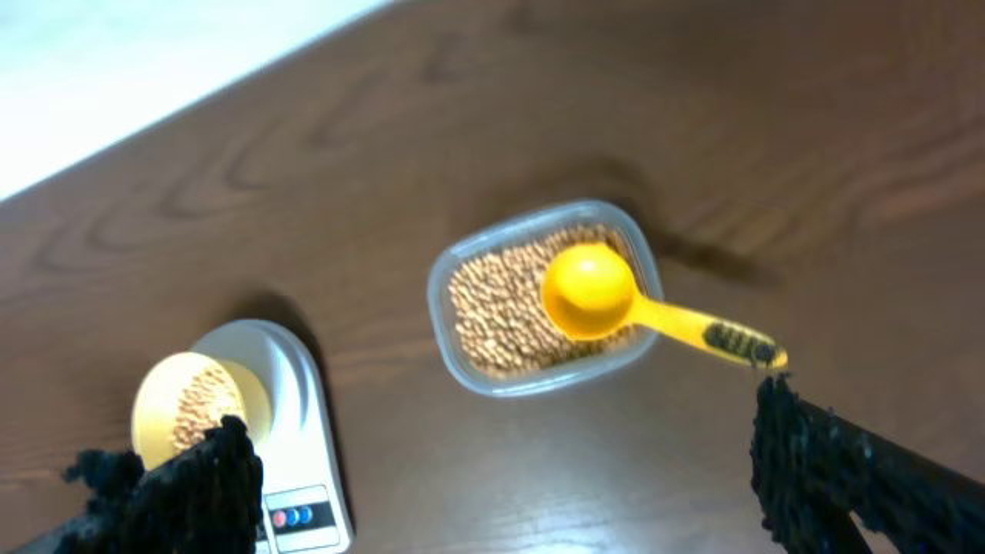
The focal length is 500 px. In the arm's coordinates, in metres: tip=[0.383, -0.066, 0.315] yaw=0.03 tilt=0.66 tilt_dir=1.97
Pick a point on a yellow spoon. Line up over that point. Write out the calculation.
Yellow spoon: pixel (593, 300)
Going straight down, the gripper lands at: (599, 385)
Error right in the image ~ 0.002 m
Error up in the image ~ 0.060 m
Image right, in the arm's axes = (cos(yaw), sin(yaw)) = (cos(0.03), sin(0.03)) = (1.000, 0.030)
Image up, in the arm's axes = (-sin(yaw), cos(yaw)) = (-0.030, 1.000)
Move = error right * image right + error up * image up = 0.002 * (1.000, 0.030) + 0.060 * (-0.030, 1.000) = (0.000, 0.060) m
Target = tip + move = (0.383, -0.066) + (0.000, 0.060) = (0.383, -0.006) m
Distance to move = sqrt(0.000**2 + 0.060**2) = 0.060 m
Lined up already (within 0.02 m)? 0.060 >= 0.02, so no
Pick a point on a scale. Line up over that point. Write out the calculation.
Scale: pixel (305, 525)
Going straight down, the gripper lands at: (599, 385)
Error right in the image ~ -0.260 m
Error up in the image ~ -0.126 m
Image right, in the arm's axes = (cos(yaw), sin(yaw)) = (cos(0.03), sin(0.03)) = (1.000, 0.030)
Image up, in the arm's axes = (-sin(yaw), cos(yaw)) = (-0.030, 1.000)
Move = error right * image right + error up * image up = -0.260 * (1.000, 0.030) + (-0.126) * (-0.030, 1.000) = (-0.256, -0.134) m
Target = tip + move = (0.383, -0.066) + (-0.256, -0.134) = (0.127, -0.200) m
Distance to move = sqrt((-0.256)**2 + (-0.134)**2) = 0.289 m
Lined up already (within 0.02 m)? 0.289 >= 0.02, so no
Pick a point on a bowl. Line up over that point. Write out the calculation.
Bowl: pixel (520, 230)
Going straight down, the gripper lands at: (599, 385)
Error right in the image ~ -0.049 m
Error up in the image ~ 0.115 m
Image right, in the arm's axes = (cos(yaw), sin(yaw)) = (cos(0.03), sin(0.03)) = (1.000, 0.030)
Image up, in the arm's axes = (-sin(yaw), cos(yaw)) = (-0.030, 1.000)
Move = error right * image right + error up * image up = -0.049 * (1.000, 0.030) + 0.115 * (-0.030, 1.000) = (-0.052, 0.114) m
Target = tip + move = (0.383, -0.066) + (-0.052, 0.114) = (0.331, 0.048) m
Distance to move = sqrt((-0.052)**2 + 0.114**2) = 0.125 m
Lined up already (within 0.02 m)? 0.125 >= 0.02, so no
